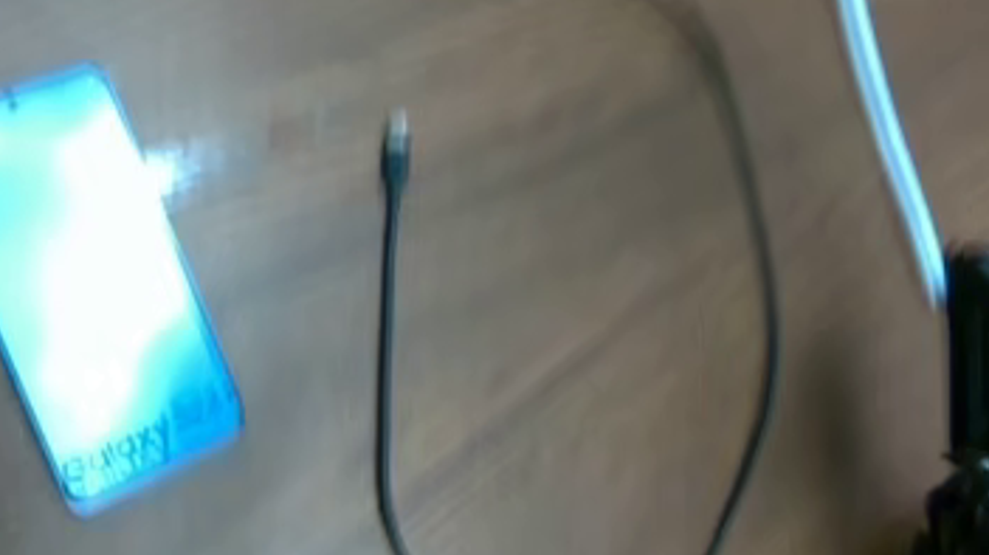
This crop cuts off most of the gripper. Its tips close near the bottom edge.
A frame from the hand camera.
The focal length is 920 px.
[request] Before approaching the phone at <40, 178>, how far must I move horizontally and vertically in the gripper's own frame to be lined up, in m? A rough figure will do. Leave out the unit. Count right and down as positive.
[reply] (-0.15, 0.07)
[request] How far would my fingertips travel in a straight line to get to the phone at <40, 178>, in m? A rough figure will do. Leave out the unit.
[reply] 0.31
